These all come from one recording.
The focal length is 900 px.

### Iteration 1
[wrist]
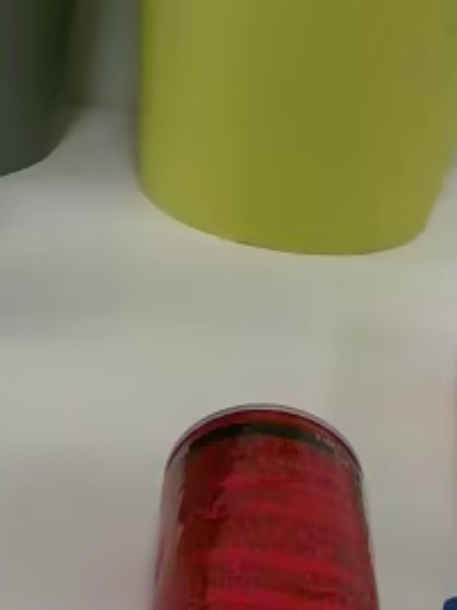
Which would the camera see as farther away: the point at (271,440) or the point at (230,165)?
the point at (230,165)
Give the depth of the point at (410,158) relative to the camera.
42.8 centimetres

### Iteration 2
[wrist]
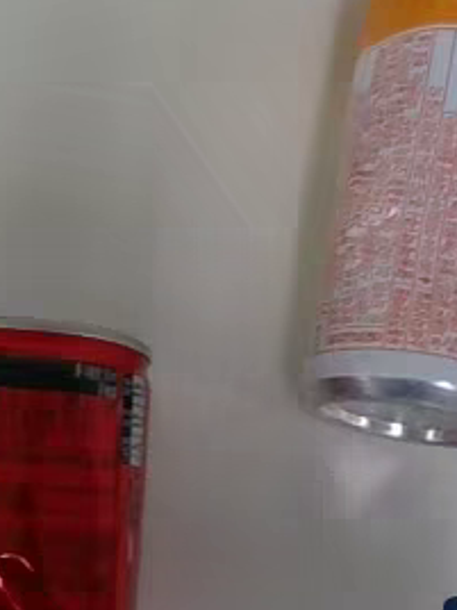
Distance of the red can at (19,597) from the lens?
15.8 centimetres
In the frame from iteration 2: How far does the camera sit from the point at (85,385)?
17.1 centimetres
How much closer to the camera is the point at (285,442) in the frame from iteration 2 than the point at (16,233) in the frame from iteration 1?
17.9 centimetres
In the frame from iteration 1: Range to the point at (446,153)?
45.2 centimetres
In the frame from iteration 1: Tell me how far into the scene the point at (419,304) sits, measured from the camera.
40.7 centimetres
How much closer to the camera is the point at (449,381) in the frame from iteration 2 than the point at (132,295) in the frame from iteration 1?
18.6 centimetres
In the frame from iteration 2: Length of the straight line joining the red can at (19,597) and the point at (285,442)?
9.0 centimetres
